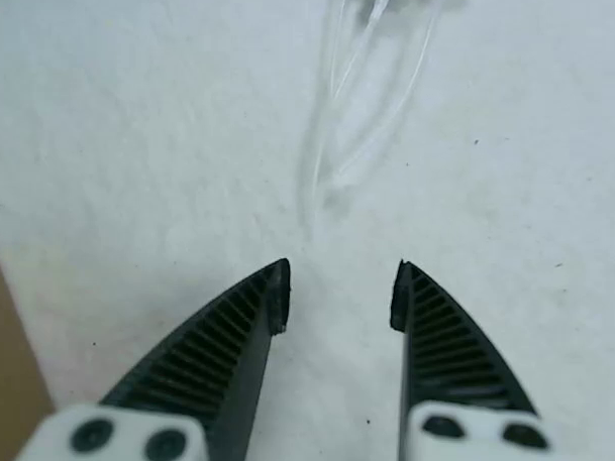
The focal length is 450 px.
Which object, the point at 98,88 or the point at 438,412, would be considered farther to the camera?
the point at 98,88

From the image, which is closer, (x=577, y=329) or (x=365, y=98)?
(x=577, y=329)

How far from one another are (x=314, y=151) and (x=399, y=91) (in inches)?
1.85

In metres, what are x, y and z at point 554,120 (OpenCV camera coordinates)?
(0.105, -0.047, 0.190)

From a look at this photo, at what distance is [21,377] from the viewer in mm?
172

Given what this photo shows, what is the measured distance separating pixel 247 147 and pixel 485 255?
0.360 ft

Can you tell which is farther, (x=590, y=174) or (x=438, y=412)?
(x=590, y=174)

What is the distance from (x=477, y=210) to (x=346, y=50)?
0.309ft

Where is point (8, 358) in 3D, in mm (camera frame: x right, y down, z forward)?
(-109, 47, 170)

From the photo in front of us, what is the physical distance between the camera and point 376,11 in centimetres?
21.4

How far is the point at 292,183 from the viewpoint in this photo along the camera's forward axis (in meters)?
0.195

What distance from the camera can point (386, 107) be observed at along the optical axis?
0.200m

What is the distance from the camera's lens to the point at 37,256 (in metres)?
0.199

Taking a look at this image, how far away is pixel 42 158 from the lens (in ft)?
0.697

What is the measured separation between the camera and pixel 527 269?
0.573ft

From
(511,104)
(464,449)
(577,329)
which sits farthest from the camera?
(511,104)

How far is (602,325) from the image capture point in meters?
0.166

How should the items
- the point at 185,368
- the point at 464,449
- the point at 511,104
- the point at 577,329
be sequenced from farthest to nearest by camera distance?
the point at 511,104
the point at 577,329
the point at 185,368
the point at 464,449

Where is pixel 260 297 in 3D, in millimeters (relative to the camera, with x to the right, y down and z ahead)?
(-13, 18, 121)

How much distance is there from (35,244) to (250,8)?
0.481 ft

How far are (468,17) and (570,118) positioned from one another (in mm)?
65

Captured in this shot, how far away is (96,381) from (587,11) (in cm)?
26.3

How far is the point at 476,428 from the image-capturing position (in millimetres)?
74
